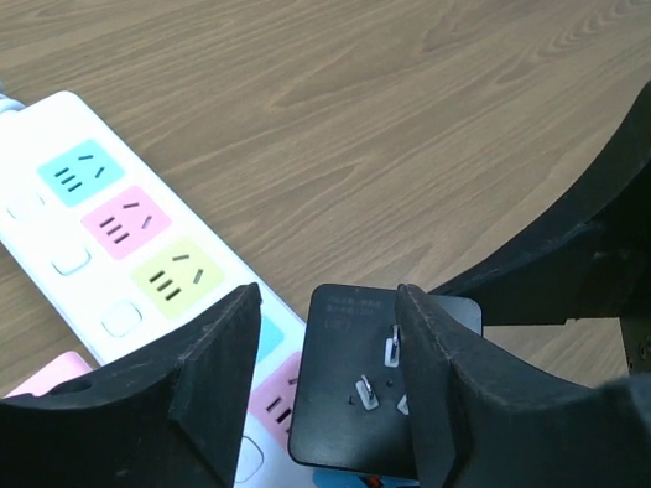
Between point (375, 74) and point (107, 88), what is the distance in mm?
190

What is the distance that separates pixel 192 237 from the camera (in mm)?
247

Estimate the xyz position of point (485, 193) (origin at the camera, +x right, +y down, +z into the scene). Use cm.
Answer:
(10.5, -3.3, 31.3)

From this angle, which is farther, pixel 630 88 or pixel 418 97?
pixel 630 88

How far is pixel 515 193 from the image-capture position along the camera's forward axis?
0.315m

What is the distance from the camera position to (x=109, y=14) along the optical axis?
1.219 ft

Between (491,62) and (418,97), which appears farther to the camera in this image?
(491,62)

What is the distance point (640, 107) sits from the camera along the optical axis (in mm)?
118

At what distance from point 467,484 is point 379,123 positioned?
11.69 inches

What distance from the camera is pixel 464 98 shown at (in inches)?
14.03

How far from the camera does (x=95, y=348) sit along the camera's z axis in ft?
0.707

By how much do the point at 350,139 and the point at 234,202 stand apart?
9.1 centimetres

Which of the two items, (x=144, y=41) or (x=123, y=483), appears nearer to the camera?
(x=123, y=483)

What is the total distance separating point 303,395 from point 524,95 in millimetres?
310

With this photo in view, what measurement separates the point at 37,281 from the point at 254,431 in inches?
4.86

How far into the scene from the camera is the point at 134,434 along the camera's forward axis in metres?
0.064

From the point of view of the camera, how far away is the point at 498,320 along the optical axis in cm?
18.5

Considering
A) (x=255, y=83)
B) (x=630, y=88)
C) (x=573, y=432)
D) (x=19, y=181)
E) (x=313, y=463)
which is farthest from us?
(x=630, y=88)

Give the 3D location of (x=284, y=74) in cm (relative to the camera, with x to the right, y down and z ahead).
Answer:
(-3.0, -12.3, 35.3)

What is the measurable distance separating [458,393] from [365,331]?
0.090 m

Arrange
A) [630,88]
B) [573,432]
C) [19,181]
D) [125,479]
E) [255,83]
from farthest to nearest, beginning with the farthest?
[630,88], [255,83], [19,181], [125,479], [573,432]

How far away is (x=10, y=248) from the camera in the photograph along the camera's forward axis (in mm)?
237

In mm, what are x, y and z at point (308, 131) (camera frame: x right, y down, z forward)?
(-11, -76, 327)
